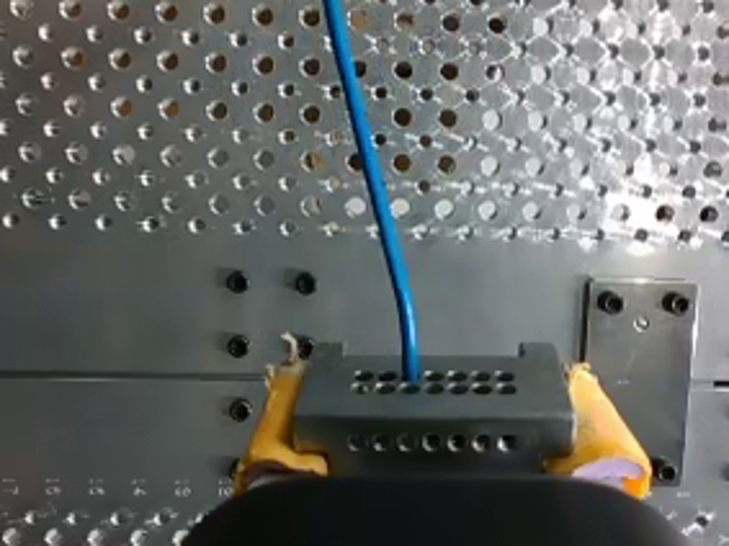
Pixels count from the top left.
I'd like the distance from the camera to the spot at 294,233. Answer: About 13.8 in
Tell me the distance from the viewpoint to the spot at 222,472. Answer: About 14.5 in
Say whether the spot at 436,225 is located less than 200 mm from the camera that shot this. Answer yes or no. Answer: No
